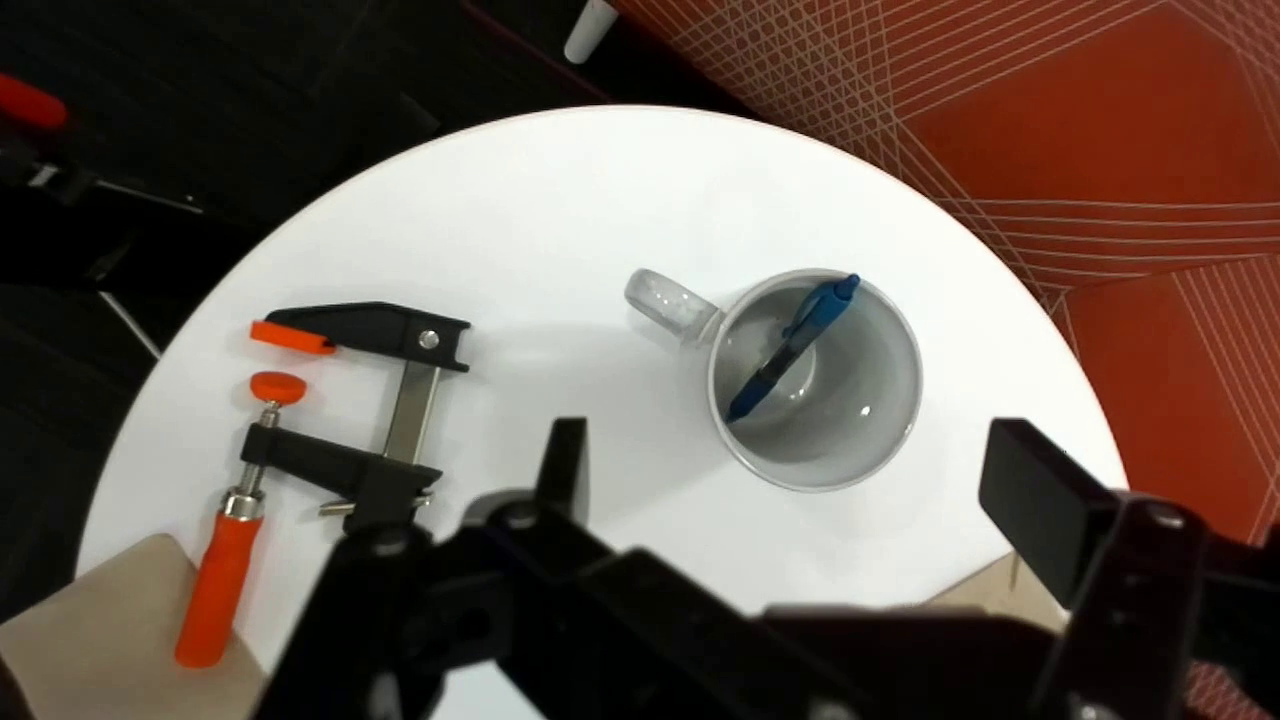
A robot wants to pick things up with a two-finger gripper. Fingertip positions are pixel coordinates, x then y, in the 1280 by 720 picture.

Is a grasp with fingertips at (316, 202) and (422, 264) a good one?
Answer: No

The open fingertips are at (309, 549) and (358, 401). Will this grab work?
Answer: Yes

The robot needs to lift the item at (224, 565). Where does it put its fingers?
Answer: [[303, 514], [335, 403]]

